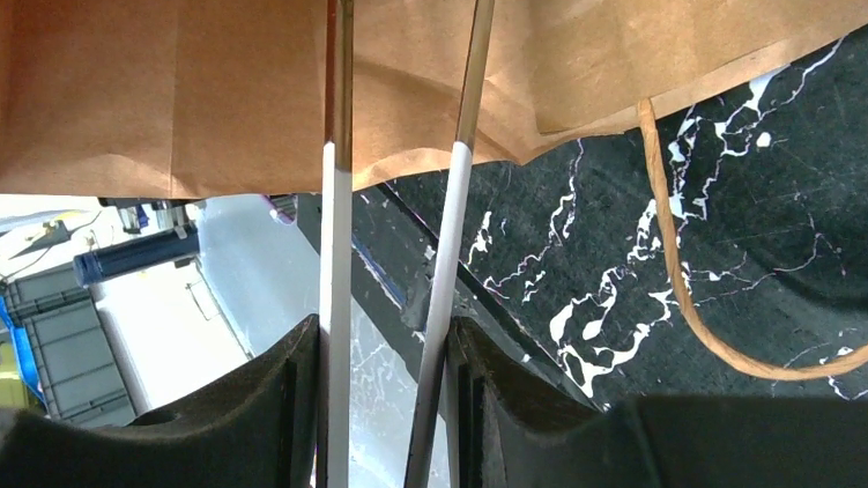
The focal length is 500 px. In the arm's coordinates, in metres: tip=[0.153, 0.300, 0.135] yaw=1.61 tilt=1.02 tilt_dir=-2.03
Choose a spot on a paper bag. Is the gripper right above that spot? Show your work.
Paper bag: at (116, 89)
Where the gripper would land: (620, 233)
Offset right in the picture ~ -0.098 m
Offset up in the picture ~ 0.060 m
Picture right, in the arm's axes = (cos(yaw), sin(yaw)) = (cos(1.61), sin(1.61)) = (-0.039, 0.999)
Picture up, in the arm's axes = (-sin(yaw), cos(yaw)) = (-0.999, -0.039)
Move = offset right * picture right + offset up * picture up = -0.098 * (-0.039, 0.999) + 0.060 * (-0.999, -0.039) = (-0.056, -0.100) m
Target = tip + move = (0.153, 0.300) + (-0.056, -0.100) = (0.097, 0.200) m
Distance to move = sqrt((-0.056)**2 + (-0.100)**2) = 0.115 m
Lined up (within 0.02 m)? 0.115 >= 0.02, so no
